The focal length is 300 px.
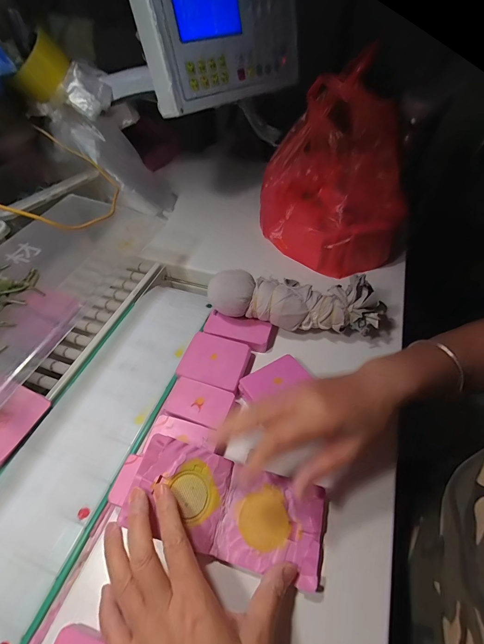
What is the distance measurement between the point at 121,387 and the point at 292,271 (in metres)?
0.342

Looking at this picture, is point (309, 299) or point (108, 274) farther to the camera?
point (108, 274)

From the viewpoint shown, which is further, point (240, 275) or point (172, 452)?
point (240, 275)

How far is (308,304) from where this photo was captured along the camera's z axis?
387mm

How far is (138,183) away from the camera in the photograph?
575 millimetres

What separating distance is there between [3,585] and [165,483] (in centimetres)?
15.6

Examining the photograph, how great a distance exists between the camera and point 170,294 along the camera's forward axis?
47.0 cm

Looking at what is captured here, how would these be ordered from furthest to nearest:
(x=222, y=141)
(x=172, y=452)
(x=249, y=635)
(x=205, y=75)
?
(x=222, y=141), (x=205, y=75), (x=172, y=452), (x=249, y=635)

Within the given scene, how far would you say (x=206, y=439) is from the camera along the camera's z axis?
31.7 centimetres

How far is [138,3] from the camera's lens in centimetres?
36.7

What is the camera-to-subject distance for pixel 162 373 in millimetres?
380

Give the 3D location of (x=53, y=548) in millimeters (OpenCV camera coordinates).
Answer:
(-169, 204, 274)

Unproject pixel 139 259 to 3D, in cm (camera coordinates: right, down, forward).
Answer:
(-18.4, -11.2, 54.9)

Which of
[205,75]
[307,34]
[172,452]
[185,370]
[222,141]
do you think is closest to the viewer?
[172,452]

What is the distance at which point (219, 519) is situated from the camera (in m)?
0.278

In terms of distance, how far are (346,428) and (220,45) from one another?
508 millimetres

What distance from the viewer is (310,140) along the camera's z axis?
1.461 feet

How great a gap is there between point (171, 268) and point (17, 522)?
389 millimetres

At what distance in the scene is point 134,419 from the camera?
34.5cm

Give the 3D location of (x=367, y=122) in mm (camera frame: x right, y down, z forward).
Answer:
(182, -290, 441)

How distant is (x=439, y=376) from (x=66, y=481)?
1.263ft

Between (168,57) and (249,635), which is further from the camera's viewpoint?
(168,57)

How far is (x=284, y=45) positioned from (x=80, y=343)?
1.797 feet
